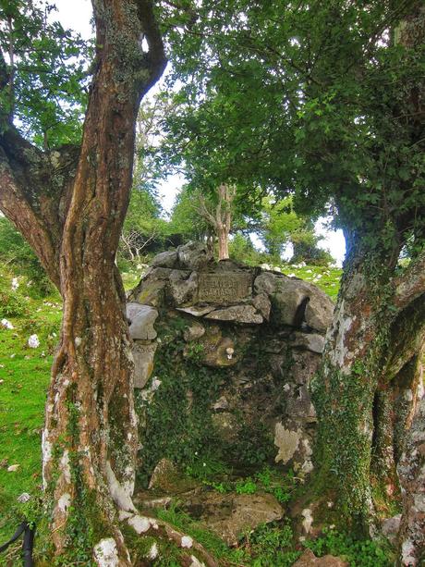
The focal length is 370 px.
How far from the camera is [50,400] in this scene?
4461mm

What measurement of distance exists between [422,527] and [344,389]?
6.73 feet

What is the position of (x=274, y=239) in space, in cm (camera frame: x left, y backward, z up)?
(-393, -2348, 280)

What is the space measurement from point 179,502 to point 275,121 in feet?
19.9

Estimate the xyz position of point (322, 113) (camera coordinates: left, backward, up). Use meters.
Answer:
(-1.41, -4.75, 2.17)

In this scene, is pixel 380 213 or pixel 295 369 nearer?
pixel 380 213

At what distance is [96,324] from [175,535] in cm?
272

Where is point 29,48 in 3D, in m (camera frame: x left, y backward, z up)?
(2.92, -5.93, 3.74)

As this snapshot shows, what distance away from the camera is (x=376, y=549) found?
465 cm

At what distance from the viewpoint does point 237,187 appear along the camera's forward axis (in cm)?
833

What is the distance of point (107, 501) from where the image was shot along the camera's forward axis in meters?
4.34

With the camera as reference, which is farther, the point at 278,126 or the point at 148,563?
the point at 278,126

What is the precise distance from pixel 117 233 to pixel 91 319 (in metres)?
1.18

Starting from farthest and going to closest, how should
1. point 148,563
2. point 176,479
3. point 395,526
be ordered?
point 176,479 > point 395,526 > point 148,563

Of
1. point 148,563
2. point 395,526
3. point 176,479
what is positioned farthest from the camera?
point 176,479

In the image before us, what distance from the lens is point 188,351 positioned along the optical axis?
7.25m

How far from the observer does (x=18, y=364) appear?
32.3 ft

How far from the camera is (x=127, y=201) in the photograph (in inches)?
198

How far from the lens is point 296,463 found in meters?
6.79

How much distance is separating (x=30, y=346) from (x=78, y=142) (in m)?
6.59

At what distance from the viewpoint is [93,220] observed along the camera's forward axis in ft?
15.4

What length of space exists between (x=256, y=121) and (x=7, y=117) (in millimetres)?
3482

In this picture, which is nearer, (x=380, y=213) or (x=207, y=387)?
(x=380, y=213)
